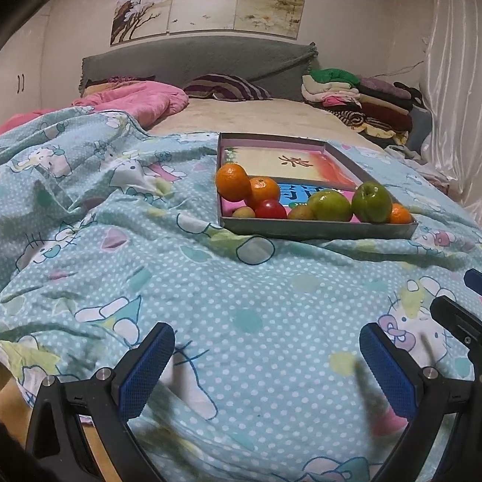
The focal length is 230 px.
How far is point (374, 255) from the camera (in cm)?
21.3
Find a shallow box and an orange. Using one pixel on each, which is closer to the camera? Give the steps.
Shallow box: at (304, 166), depth ≈ 34.6 cm
Orange: at (233, 183), depth ≈ 19.9 cm
Depths: 19.9 < 34.6
Closer to the camera: orange
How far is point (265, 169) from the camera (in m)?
0.314
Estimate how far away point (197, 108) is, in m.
0.860
